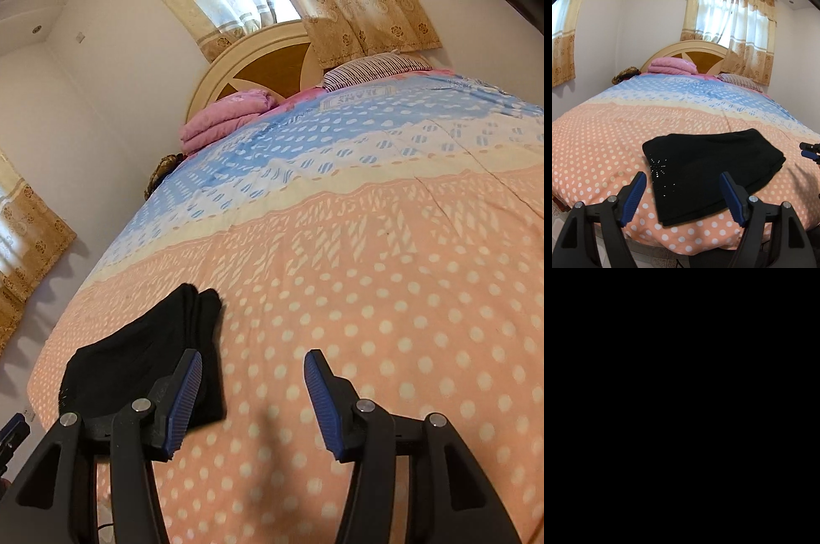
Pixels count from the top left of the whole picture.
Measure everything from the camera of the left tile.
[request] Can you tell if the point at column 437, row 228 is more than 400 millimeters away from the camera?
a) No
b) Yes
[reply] a
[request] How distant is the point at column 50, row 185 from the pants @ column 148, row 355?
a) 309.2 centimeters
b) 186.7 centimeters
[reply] b
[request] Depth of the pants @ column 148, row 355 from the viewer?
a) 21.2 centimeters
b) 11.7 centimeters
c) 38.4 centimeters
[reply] a
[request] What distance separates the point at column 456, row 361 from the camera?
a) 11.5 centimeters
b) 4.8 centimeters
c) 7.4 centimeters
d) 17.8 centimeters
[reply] a
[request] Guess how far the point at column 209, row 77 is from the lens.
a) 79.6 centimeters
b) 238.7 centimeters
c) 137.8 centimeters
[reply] c
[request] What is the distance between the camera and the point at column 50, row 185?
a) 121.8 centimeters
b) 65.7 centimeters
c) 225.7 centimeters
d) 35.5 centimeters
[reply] a
